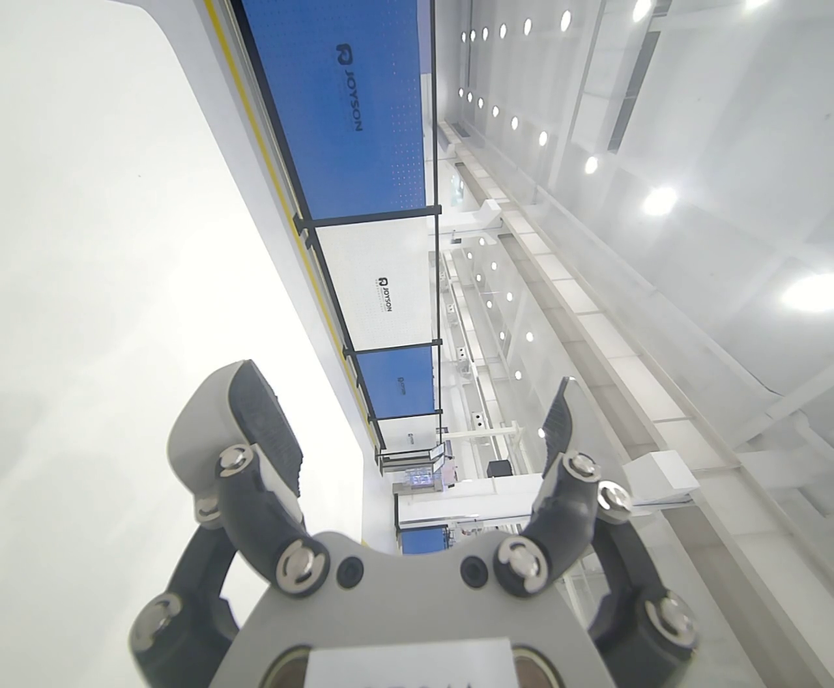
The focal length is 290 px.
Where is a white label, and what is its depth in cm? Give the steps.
Location: (459, 662)
Edges: (308, 663), (513, 663)
Size in the image = 513 − 308 = 205 px
Real size ≈ 3.2 cm
Depth = focal length × real size / size in the image = 290 × 3.2 / 205 = 4.5 cm
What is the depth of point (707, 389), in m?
2.94
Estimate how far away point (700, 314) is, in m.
2.91
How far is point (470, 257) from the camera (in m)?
6.48
